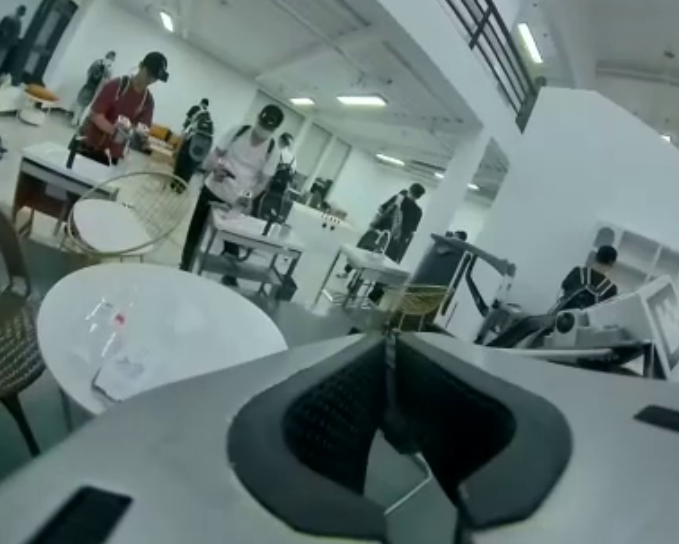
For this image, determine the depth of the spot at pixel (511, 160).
2.83 meters
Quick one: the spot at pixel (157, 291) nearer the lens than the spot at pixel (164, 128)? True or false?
true
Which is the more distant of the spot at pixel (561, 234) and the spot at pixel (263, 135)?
the spot at pixel (561, 234)
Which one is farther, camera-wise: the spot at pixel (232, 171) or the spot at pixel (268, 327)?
the spot at pixel (232, 171)
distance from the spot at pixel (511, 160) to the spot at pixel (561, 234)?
1.21 meters
